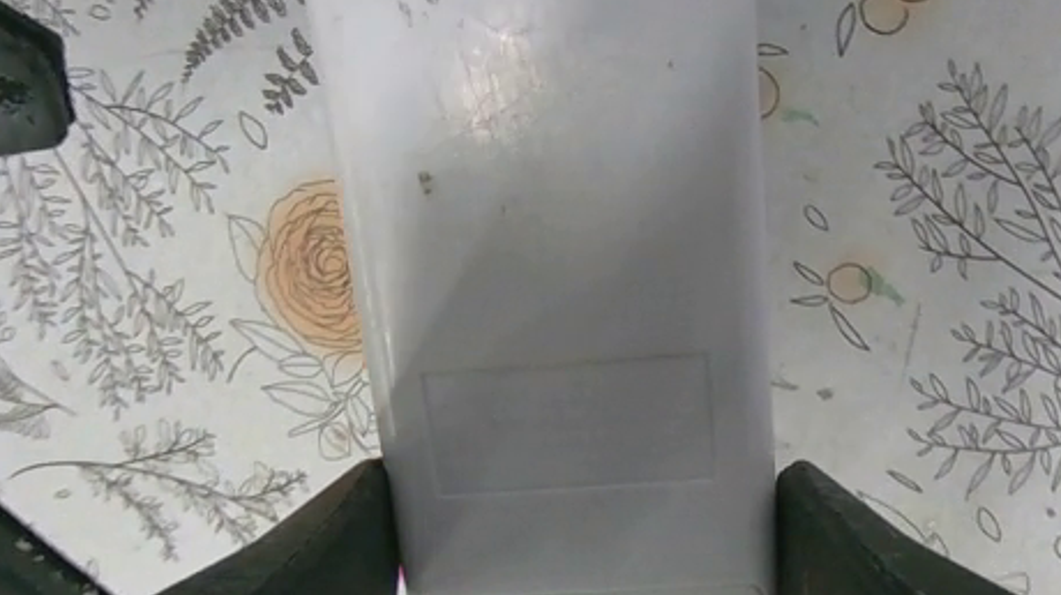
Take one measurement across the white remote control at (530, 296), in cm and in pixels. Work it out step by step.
True size ~ 5.1 cm
Edges: (361, 308), (763, 281)
Apparent size = sqrt((763 - 361)**2 + (308 - 281)**2) = 403 px
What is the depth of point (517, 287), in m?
0.125
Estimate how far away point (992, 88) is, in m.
0.186
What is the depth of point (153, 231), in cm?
23.6
